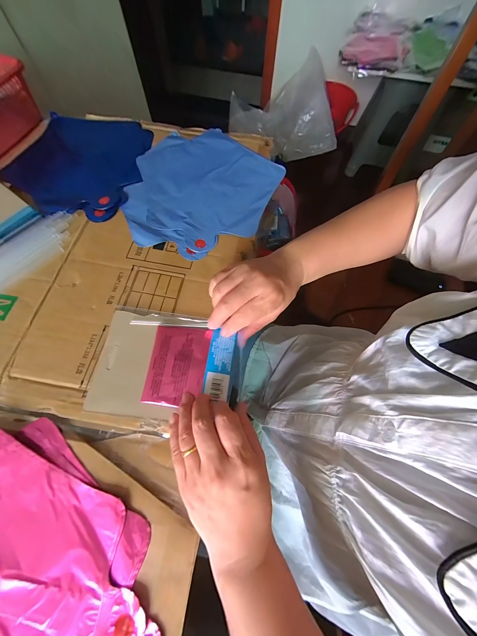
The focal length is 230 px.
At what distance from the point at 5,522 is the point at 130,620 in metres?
0.138

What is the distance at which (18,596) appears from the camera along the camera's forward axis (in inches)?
7.57

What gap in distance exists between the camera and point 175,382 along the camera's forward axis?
0.258m

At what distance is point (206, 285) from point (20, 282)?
0.241m

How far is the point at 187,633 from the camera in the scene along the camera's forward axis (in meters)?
0.616

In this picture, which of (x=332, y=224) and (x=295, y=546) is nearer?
(x=332, y=224)

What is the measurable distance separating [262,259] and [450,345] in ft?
0.615

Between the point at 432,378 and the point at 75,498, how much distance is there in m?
0.326

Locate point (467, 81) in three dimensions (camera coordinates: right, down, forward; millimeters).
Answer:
(1235, -1274, 1260)

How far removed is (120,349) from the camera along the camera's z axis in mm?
273

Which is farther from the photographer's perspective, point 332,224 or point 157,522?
point 332,224

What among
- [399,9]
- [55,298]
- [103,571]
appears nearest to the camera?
[103,571]

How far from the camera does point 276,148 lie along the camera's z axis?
1519mm

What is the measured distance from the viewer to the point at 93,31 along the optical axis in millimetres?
851

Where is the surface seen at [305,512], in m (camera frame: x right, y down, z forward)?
(0.076, 0.220, 0.264)

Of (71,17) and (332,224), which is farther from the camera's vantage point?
(71,17)

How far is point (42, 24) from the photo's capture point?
0.827 meters

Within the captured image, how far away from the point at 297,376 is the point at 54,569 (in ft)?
1.062

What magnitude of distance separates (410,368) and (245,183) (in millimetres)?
359

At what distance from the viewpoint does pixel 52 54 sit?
91.2cm

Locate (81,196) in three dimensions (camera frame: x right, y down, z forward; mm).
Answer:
(-242, -187, 360)

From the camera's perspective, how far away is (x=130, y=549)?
0.204m

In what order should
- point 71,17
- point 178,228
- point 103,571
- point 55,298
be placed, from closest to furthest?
point 103,571 → point 55,298 → point 178,228 → point 71,17
